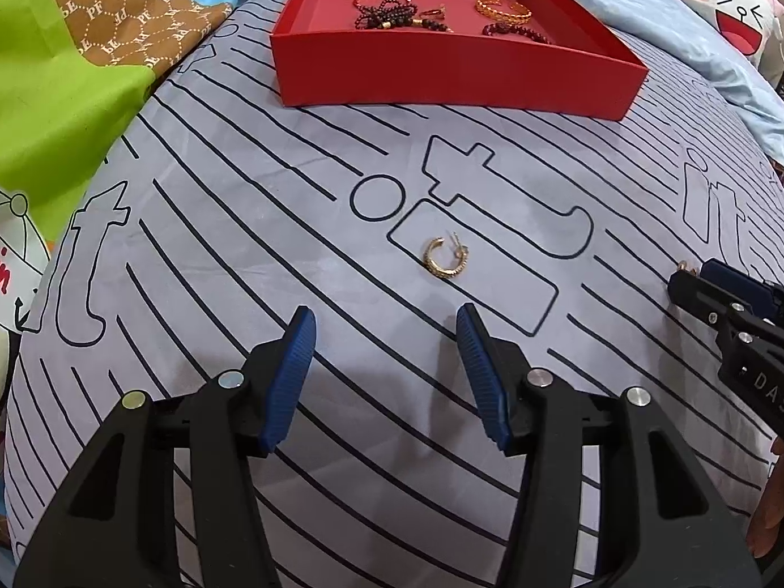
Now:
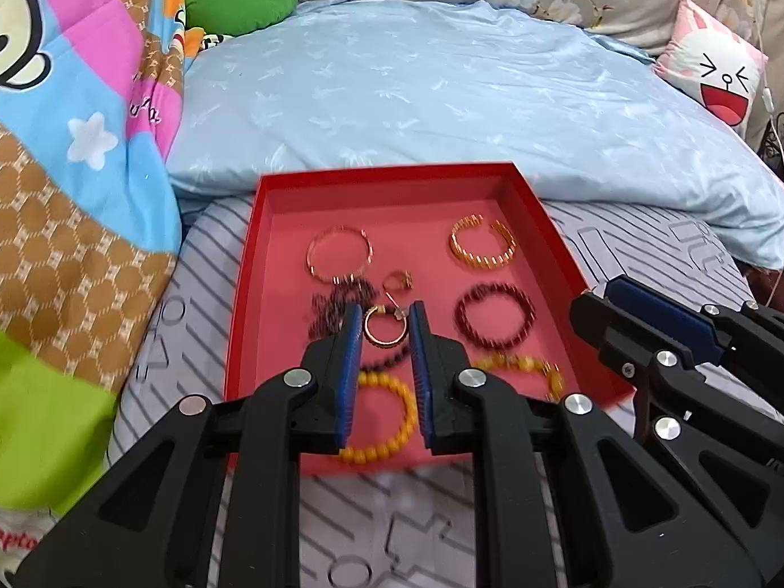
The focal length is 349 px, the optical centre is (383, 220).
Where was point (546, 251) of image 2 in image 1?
[558, 11]
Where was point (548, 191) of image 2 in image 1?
hidden
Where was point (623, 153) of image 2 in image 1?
[628, 2]
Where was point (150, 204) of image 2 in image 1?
out of view
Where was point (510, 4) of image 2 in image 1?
out of view
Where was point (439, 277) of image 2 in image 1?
[467, 18]
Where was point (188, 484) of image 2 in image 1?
on the gripper
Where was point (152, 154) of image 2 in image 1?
out of view
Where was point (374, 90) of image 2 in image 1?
out of view
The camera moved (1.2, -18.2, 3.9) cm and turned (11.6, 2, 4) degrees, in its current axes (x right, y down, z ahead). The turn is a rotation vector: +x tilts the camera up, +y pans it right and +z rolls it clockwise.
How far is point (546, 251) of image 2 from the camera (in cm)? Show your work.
Match in image 1: (558, 11)
Lens distortion: too large to triangulate
Depth by eye ~ 26.5 cm
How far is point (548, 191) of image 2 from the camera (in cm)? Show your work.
Match in image 1: hidden, so can't triangulate
Depth by eye ~ 34.1 cm
